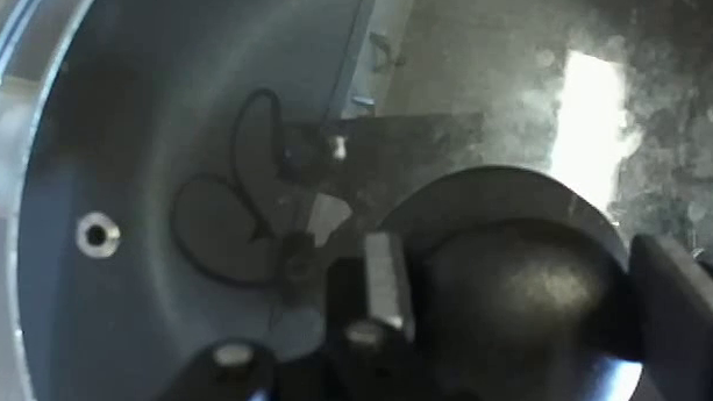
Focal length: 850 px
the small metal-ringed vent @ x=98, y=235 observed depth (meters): 0.21
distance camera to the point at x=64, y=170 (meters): 0.20
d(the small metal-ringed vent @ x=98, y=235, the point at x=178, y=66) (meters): 0.05
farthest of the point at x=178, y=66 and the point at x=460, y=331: point at x=178, y=66
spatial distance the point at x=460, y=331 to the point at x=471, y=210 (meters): 0.03
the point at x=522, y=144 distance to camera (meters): 0.21
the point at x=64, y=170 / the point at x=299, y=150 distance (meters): 0.06
